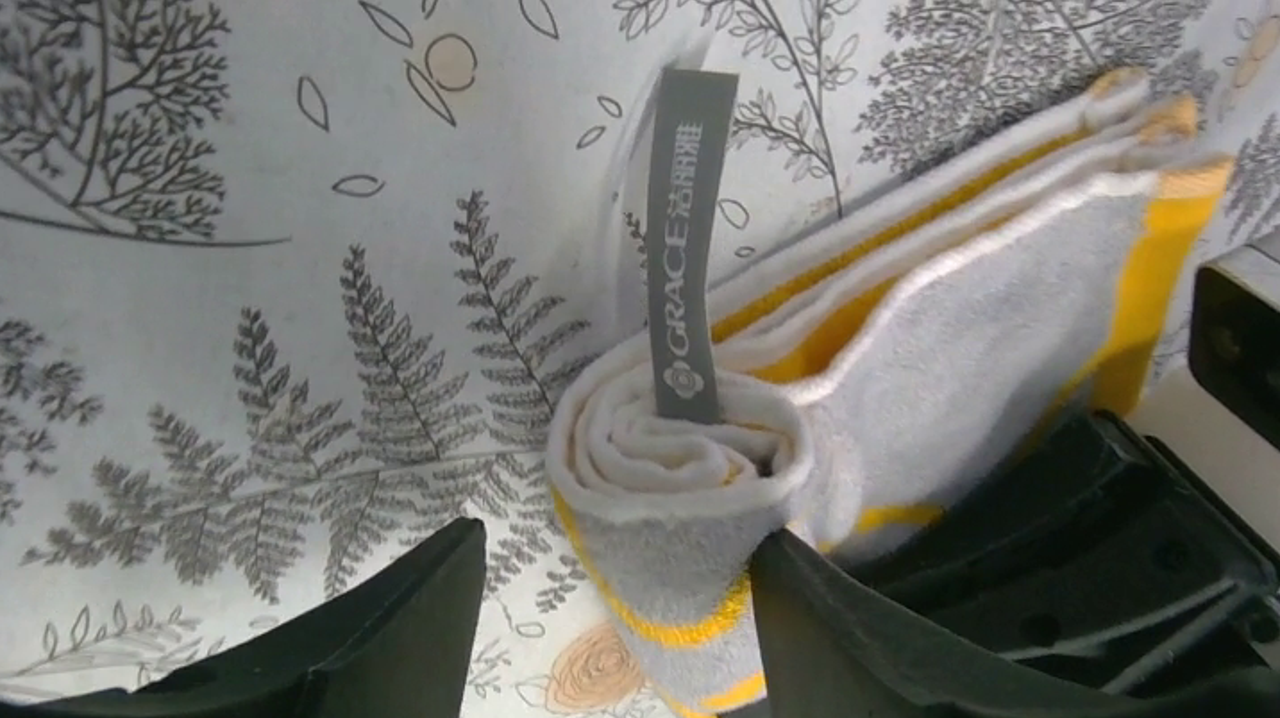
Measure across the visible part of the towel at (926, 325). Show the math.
True span ≈ 17.5 cm
Opposite edges: (612, 614), (1176, 97)
Span in pixels = √((1176 − 612)² + (614 − 97)²) = 765 px
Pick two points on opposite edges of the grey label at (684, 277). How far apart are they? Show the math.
True span ≈ 5.9 cm
Opposite edges: (677, 419), (696, 71)
Span in pixels = √((696 − 677)² + (419 − 71)²) = 349 px
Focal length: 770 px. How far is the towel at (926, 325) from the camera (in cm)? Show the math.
Distance = focal length × true span / span in pixels = 770 × 17.5 / 765 = 17.6 cm
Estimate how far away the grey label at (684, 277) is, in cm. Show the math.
Distance = focal length × true span / span in pixels = 770 × 5.9 / 349 = 13.0 cm
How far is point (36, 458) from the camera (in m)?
0.11
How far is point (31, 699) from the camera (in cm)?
13.3
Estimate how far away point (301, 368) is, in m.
0.12
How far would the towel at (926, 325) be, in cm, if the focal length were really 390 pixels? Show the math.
Distance = focal length × true span / span in pixels = 390 × 17.5 / 765 = 8.9 cm
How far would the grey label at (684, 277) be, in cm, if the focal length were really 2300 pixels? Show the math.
Distance = focal length × true span / span in pixels = 2300 × 5.9 / 349 = 38.9 cm
